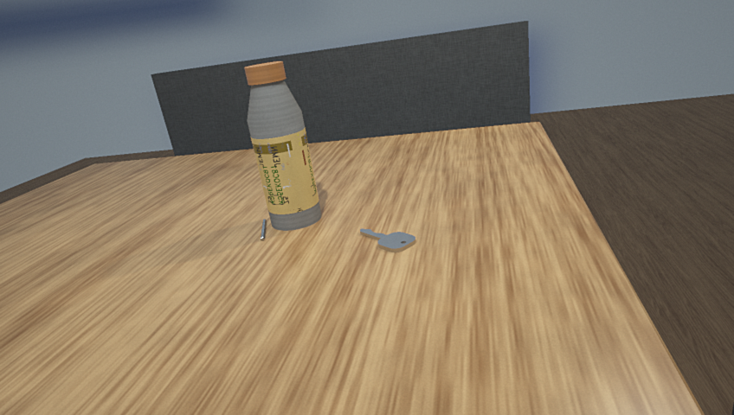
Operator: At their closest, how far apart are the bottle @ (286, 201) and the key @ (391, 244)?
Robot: 50 millimeters
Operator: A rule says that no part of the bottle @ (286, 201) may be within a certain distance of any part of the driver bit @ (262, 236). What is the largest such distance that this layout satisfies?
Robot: 4 millimeters
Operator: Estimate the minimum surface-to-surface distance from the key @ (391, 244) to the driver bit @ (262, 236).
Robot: 79 millimeters
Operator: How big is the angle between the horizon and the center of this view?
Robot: 21°
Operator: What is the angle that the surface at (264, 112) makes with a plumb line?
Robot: 19°
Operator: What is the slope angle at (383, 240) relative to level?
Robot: 4°
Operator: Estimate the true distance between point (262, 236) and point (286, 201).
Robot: 34 millimeters
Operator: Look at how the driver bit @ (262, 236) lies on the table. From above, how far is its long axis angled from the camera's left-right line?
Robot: 81°
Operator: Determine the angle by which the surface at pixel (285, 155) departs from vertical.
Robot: 0°
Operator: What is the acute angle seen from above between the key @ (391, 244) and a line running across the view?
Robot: 48°
